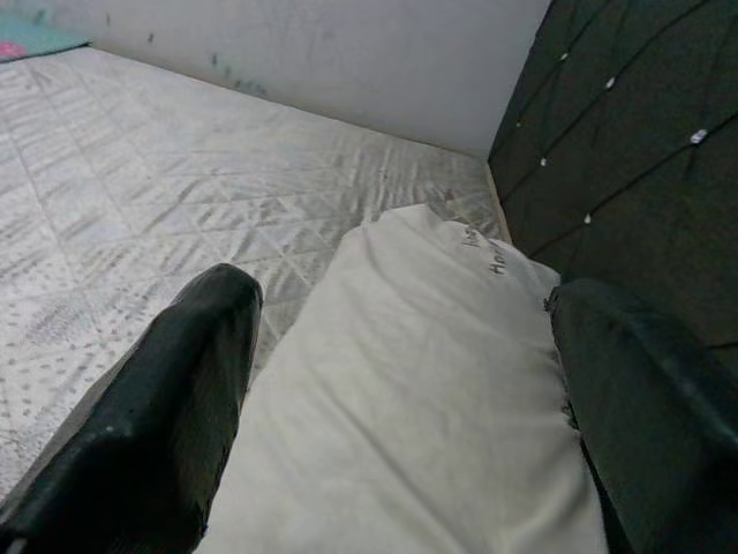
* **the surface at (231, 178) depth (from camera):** 947 millimeters
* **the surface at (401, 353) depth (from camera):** 431 millimeters
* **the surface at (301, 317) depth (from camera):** 527 millimeters
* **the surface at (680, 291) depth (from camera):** 498 millimeters
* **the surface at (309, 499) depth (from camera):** 326 millimeters
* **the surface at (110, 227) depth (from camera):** 725 millimeters
